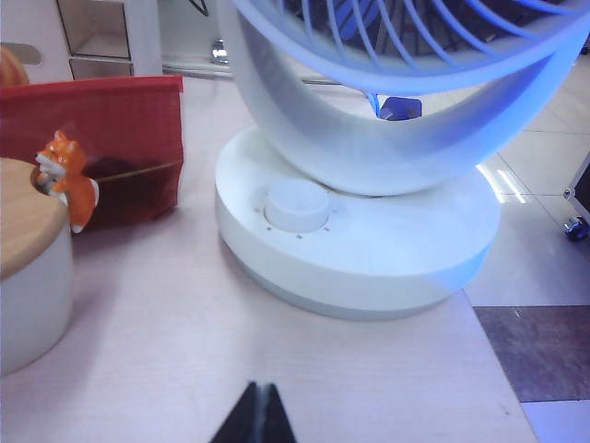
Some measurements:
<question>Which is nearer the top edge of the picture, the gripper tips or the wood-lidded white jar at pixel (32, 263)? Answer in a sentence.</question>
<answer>The wood-lidded white jar at pixel (32, 263) is closer to the top edge than the gripper tips.</answer>
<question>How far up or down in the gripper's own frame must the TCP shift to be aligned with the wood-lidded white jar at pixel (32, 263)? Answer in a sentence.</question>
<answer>The up/down move of the end effector in its own frame that lines it up with the wood-lidded white jar at pixel (32, 263) is 25 mm down.</answer>
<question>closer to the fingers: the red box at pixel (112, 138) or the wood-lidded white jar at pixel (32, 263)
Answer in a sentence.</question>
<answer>Of the two candidates, the red box at pixel (112, 138) and the wood-lidded white jar at pixel (32, 263), the one nearest the TCP is the wood-lidded white jar.</answer>
